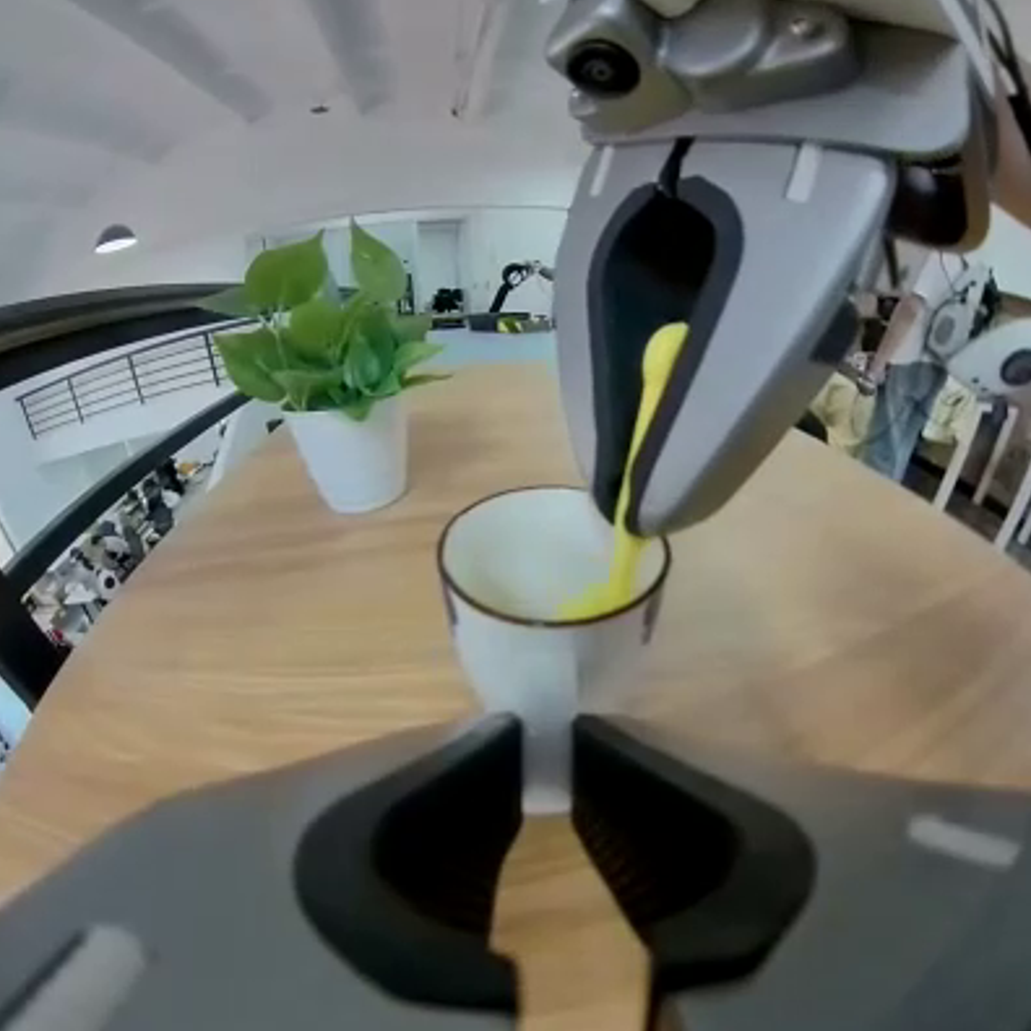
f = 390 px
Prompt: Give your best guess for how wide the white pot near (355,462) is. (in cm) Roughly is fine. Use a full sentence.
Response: To grasp the white pot near (355,462), the gripper must open about 9 centimeters.

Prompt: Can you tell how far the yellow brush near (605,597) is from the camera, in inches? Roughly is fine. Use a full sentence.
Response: The camera sees the yellow brush near (605,597) at a depth of 5 inches.

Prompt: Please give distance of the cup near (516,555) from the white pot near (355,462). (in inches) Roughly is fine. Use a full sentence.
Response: Between the cup near (516,555) and the white pot near (355,462), the distance is 8 inches.

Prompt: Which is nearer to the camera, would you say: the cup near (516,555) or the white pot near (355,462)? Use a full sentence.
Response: In the comparison between the cup near (516,555) and the white pot near (355,462), the closer to the camera is the cup.

